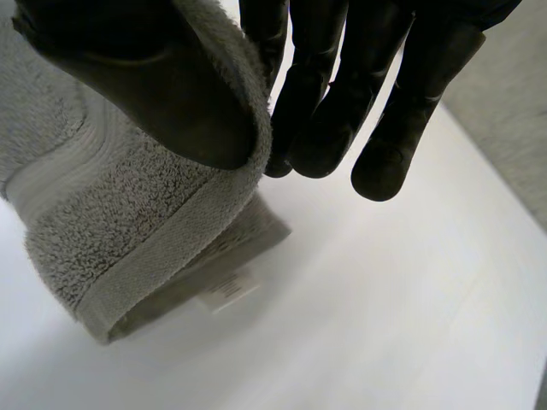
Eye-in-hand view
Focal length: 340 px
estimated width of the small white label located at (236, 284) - 19 mm.
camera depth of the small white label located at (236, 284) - 253 mm.
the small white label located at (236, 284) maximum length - 42 mm.
